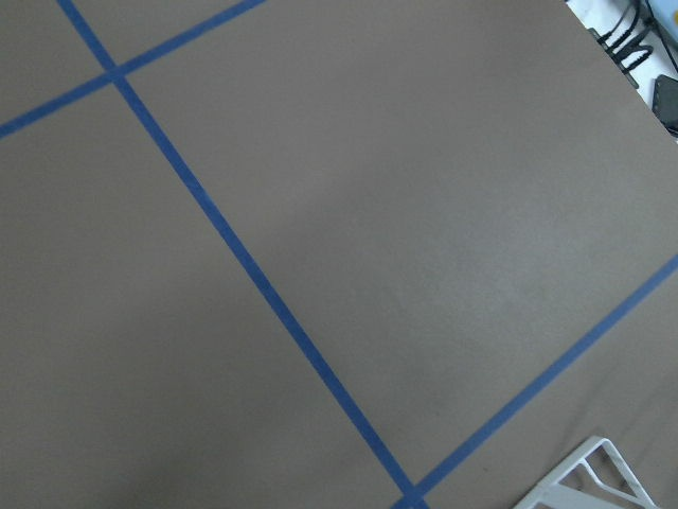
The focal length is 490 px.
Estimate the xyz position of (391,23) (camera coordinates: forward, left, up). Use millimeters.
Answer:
(440, -46, 206)

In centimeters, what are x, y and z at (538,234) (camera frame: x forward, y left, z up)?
(42.0, -17.0, 1.5)

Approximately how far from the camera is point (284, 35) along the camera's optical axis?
16.48 inches

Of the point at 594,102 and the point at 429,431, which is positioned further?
the point at 594,102

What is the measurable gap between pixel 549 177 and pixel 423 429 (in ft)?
0.80

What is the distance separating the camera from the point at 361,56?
427 millimetres

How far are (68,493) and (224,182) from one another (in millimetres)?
238

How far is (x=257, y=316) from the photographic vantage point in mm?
365

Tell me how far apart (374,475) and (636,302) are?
0.27 m

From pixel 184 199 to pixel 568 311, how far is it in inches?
12.77

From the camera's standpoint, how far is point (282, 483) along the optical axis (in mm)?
344

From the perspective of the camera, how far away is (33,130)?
14.38 inches

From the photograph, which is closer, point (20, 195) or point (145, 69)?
point (20, 195)

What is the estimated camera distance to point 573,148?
1.460 ft

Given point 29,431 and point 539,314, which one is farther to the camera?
point 539,314

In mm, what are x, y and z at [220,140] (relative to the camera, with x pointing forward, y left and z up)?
(389, 95, 89)

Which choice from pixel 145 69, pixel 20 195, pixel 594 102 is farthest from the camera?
pixel 594 102

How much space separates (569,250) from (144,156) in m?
0.36

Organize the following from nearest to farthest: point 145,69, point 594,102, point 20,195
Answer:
point 20,195, point 145,69, point 594,102

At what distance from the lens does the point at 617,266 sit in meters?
0.43

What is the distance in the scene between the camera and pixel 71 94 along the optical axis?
1.233 ft

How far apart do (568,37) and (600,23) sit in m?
0.19

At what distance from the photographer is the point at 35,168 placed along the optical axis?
360 millimetres
